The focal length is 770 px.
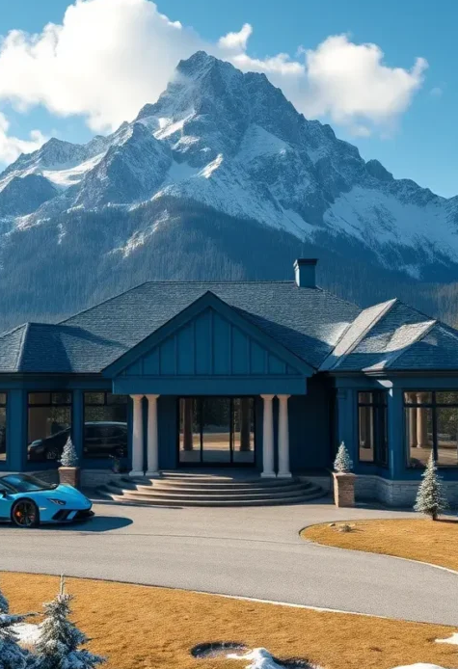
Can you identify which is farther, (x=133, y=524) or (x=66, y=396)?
(x=66, y=396)

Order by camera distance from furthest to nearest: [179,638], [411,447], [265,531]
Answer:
[411,447], [265,531], [179,638]

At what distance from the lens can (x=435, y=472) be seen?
21072 mm

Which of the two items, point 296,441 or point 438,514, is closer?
point 438,514

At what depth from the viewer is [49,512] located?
18.7 meters

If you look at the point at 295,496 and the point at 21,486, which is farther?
the point at 295,496

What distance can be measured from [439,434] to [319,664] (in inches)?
570

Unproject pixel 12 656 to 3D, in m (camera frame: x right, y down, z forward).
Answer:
(-2.08, 3.08, 7.52)

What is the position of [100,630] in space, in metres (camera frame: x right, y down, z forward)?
(-1.71, 3.95, 10.52)

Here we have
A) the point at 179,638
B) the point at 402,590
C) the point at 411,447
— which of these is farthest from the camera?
the point at 411,447

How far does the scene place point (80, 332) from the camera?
92.9 feet

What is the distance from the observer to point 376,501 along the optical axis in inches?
928

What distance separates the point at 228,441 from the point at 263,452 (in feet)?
6.12

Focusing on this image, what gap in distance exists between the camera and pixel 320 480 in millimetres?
24843

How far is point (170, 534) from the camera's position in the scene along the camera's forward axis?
18.1 m

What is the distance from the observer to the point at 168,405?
26380 millimetres

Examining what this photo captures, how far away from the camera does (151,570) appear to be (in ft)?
47.2

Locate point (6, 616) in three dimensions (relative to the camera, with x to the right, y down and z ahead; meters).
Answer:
(-2.21, 2.79, 7.77)

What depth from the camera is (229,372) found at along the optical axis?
2450 centimetres

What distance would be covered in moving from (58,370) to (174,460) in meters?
4.88

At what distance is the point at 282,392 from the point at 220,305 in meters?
3.38

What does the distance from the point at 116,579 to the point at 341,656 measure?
5.28 meters

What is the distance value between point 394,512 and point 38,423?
38.6 ft
